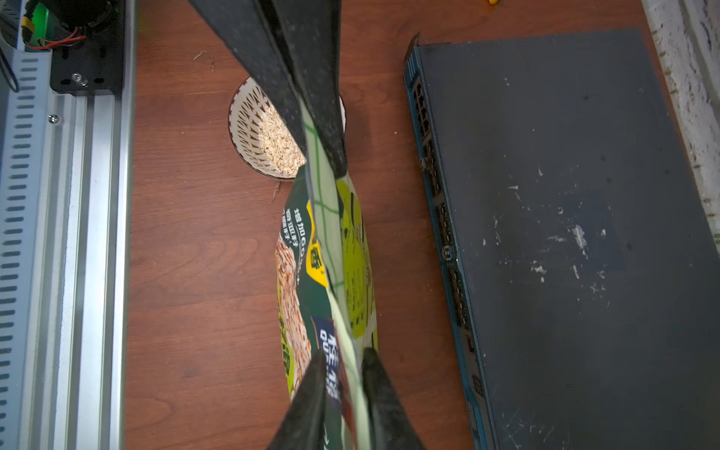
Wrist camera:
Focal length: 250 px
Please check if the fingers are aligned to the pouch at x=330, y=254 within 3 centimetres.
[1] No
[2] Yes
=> [1] No
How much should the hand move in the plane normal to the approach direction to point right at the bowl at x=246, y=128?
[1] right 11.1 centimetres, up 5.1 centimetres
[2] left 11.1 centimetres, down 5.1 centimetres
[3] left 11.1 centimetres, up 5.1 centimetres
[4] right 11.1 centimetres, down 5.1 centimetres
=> [3] left 11.1 centimetres, up 5.1 centimetres
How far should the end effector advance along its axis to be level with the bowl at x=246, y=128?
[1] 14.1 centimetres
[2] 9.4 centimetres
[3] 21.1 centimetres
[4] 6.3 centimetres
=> [3] 21.1 centimetres
